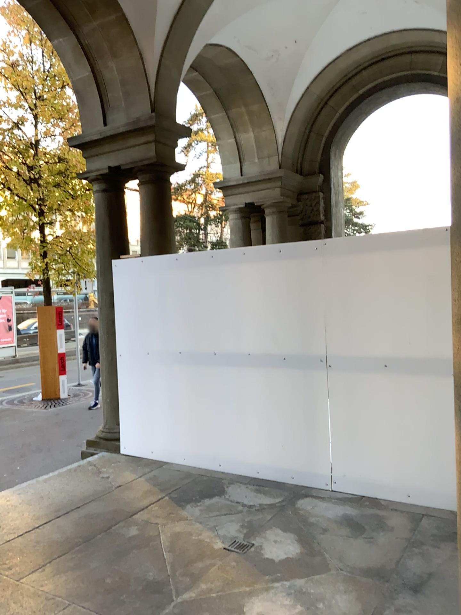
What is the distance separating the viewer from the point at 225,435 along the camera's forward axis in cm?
482

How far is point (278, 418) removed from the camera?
4.53 metres

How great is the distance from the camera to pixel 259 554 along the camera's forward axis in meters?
3.22

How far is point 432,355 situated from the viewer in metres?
3.85

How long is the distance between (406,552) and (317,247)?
233 cm

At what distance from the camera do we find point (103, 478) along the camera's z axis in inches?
186

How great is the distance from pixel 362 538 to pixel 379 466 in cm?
78

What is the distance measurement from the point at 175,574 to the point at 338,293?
239 centimetres

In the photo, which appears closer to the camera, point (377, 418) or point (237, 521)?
point (237, 521)

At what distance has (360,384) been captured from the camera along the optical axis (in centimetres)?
414

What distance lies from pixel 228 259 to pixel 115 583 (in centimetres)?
278

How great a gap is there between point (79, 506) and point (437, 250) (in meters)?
3.42

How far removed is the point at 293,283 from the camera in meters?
4.42

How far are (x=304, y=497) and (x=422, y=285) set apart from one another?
1.91 meters

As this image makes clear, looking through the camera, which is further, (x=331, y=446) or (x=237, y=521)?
(x=331, y=446)

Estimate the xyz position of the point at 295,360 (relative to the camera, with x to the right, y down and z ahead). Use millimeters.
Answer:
(571, 517, 4434)

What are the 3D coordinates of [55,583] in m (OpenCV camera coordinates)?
(-1.02, 1.66, 2.99)

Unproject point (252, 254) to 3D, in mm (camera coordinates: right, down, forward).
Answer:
(204, -416, 4613)

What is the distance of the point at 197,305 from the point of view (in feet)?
16.2

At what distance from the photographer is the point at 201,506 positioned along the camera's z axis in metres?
4.01
